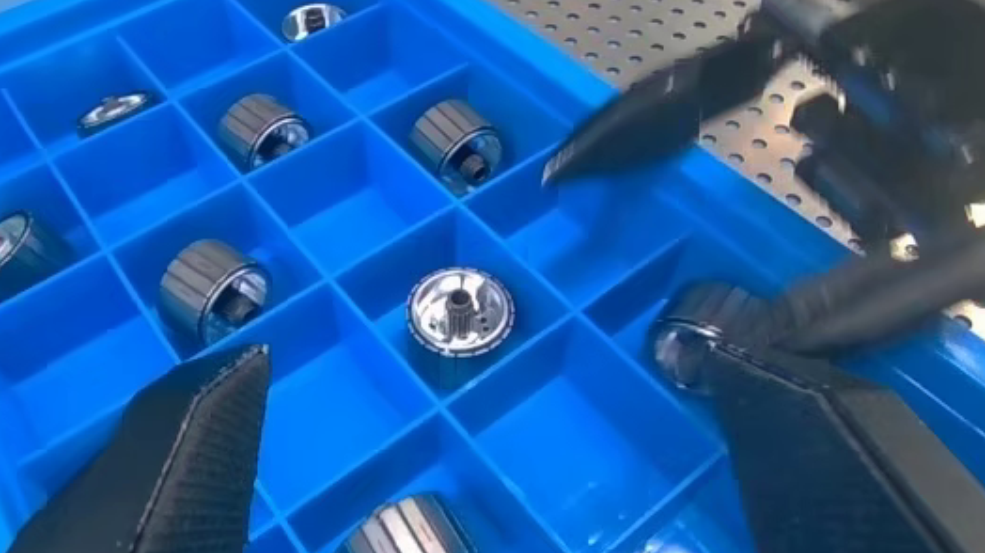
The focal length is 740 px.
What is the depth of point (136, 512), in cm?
6.4
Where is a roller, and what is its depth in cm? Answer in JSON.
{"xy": [461, 313], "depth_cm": 22.7}
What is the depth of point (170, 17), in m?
0.31
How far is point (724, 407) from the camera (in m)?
0.10
